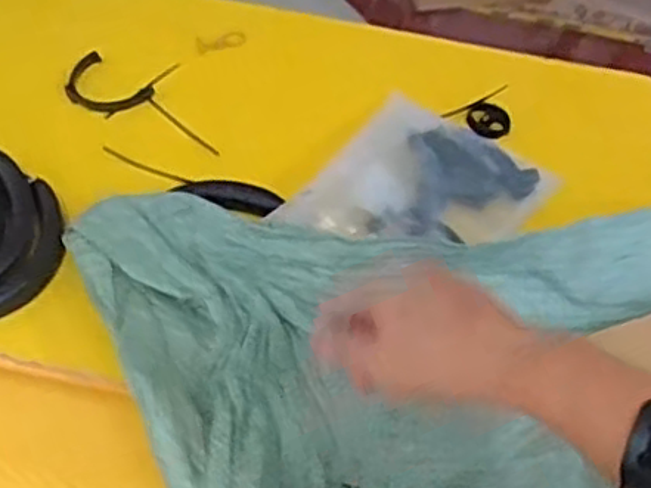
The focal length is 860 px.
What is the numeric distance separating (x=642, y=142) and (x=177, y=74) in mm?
377

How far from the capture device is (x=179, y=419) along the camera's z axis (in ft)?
1.624

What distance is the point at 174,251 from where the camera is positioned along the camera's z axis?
0.558m

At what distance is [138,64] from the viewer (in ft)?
2.234

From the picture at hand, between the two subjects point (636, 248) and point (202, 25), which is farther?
point (202, 25)

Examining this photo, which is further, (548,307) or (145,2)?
(145,2)

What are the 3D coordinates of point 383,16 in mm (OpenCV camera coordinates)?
(126, -503, 1910)

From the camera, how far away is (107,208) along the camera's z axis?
22.18 inches

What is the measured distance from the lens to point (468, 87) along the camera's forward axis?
0.708 m

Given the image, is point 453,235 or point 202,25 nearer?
point 453,235

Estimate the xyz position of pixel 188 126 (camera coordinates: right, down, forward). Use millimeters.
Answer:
(-106, -91, 656)

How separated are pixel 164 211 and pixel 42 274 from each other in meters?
0.091

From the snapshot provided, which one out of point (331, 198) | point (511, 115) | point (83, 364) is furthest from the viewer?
point (511, 115)

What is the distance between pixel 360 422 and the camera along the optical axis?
0.527 meters

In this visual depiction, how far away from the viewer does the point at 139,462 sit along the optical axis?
53.1 cm

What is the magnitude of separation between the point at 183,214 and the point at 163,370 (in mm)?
103

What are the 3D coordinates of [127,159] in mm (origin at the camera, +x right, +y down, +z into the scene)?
(-148, -63, 636)

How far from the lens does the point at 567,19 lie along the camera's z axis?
1.742 metres

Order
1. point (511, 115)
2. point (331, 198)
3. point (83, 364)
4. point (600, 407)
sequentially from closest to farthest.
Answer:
1. point (600, 407)
2. point (83, 364)
3. point (331, 198)
4. point (511, 115)

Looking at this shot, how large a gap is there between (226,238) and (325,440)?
14.0cm

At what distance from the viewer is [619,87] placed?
0.737 m

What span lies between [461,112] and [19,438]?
411 millimetres

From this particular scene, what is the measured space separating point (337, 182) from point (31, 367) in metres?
0.239
